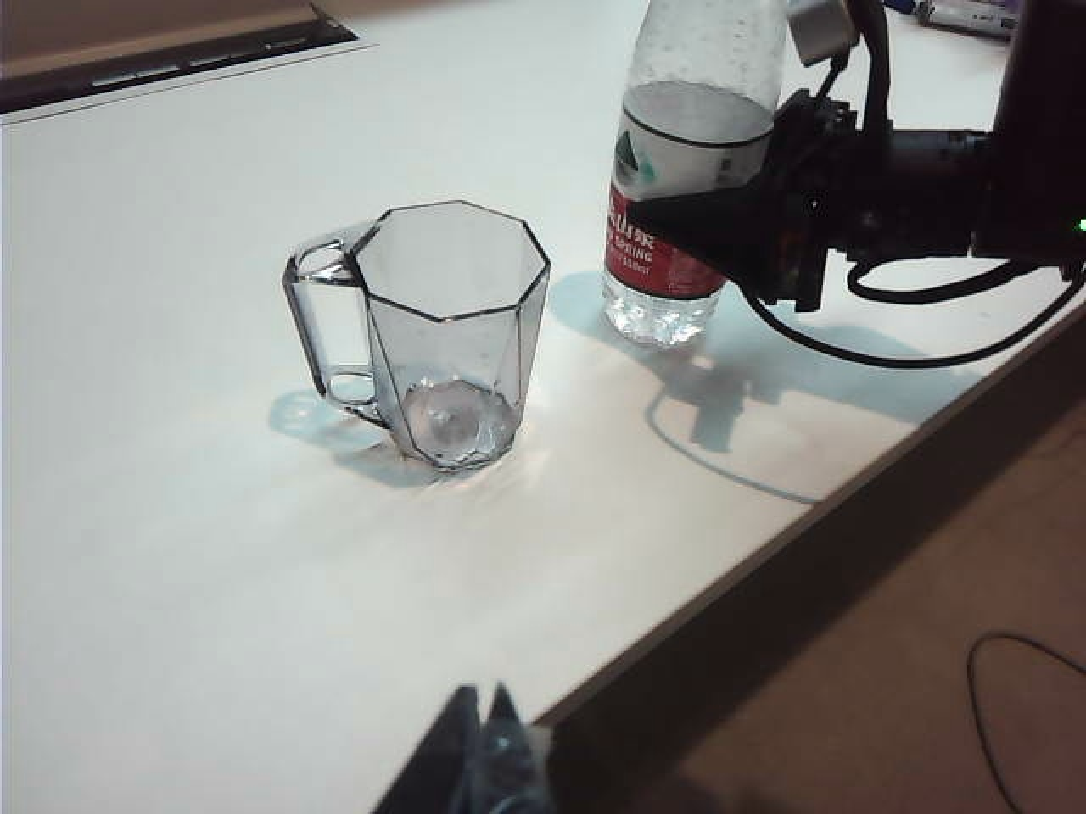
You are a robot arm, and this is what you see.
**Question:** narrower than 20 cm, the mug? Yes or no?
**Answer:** yes

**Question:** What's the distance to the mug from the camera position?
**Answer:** 35.4 cm

